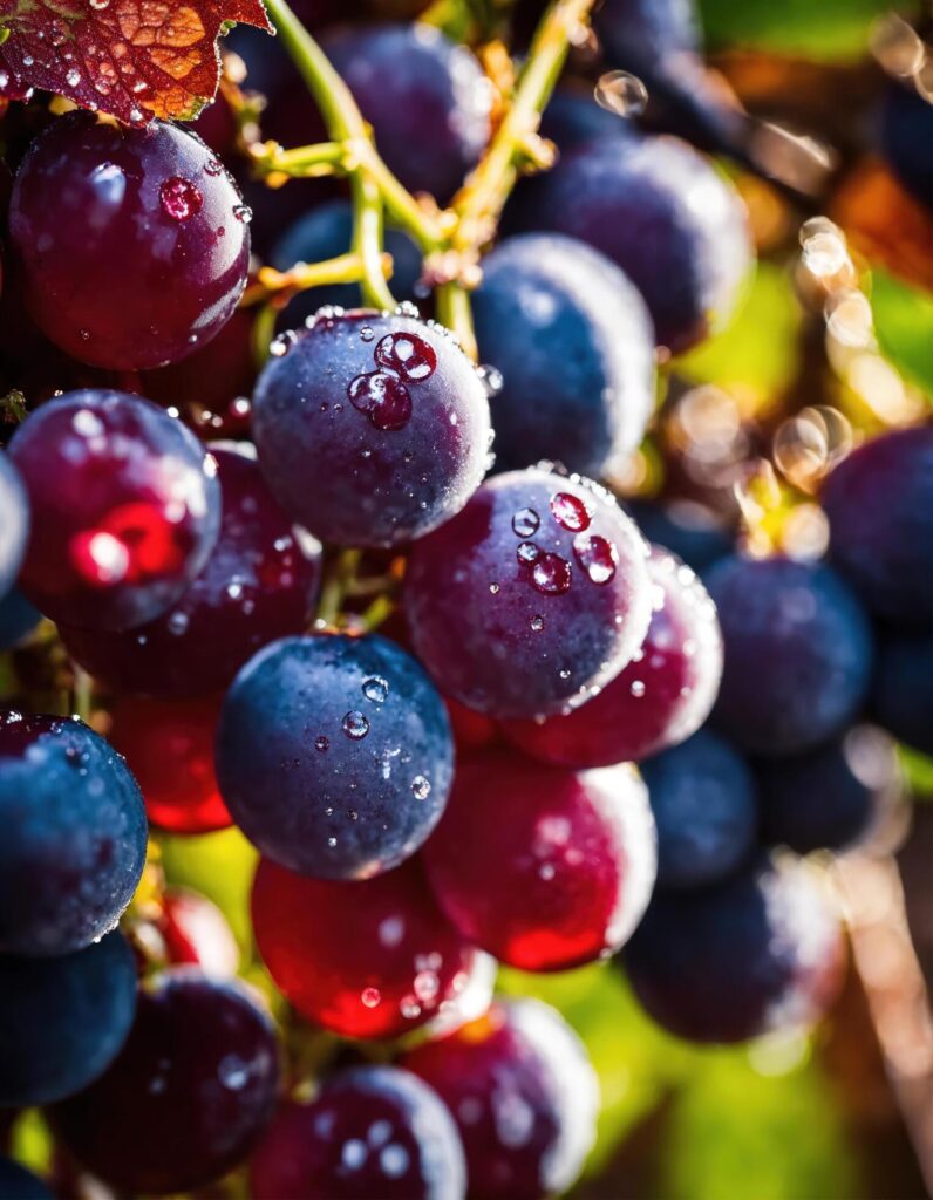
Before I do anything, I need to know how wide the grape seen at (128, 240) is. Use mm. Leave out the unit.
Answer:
17
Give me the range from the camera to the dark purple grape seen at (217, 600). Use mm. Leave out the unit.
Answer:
135
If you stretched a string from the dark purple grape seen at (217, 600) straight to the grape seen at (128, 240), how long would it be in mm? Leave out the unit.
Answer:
27
